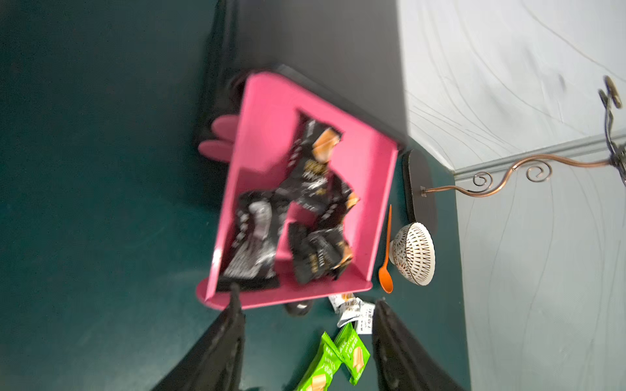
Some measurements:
[INFO] the pink drawer at [267, 135] distance from lens: 18.7 centimeters.
[INFO] depth to point [307, 104]: 19.9 centimeters.
[INFO] point [472, 23] camera depth: 38.8 centimeters.
[INFO] point [203, 17] distance from lens: 30.6 centimeters.
[INFO] viewer distance to point [558, 183]: 58.8 centimeters.
[INFO] estimated depth of point [223, 121]: 18.4 centimeters.
[INFO] camera range to point [561, 359]: 49.8 centimeters.
